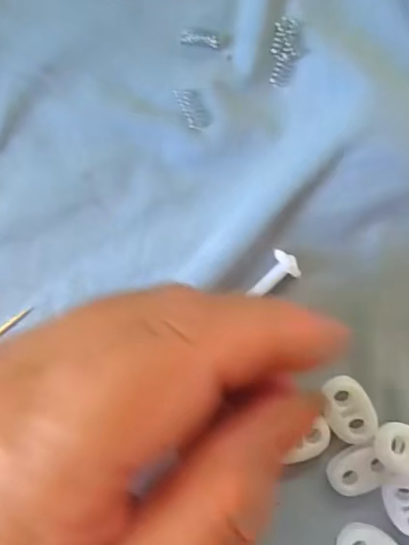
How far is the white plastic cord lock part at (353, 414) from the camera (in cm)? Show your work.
Edges: (349, 376), (349, 444)
Real size ≈ 2.2 cm
Size in the image = 444 - 376 = 68 px
Focal length ≈ 520 px
Distance = focal length * real size / size in the image = 520 * 2.2 / 68 = 16.8 cm
